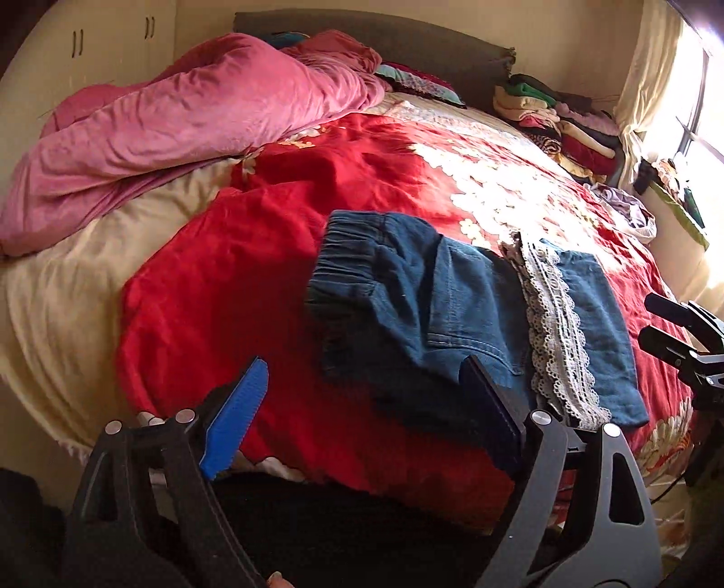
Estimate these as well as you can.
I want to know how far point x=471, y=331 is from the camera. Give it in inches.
6.4 inches
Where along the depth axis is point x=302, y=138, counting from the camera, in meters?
0.441 meters
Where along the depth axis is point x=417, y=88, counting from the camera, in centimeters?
132.0 centimeters
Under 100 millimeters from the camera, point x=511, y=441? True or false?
true
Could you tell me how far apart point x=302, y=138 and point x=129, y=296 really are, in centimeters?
40.3 centimeters
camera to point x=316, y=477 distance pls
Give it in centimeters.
13.5 centimeters
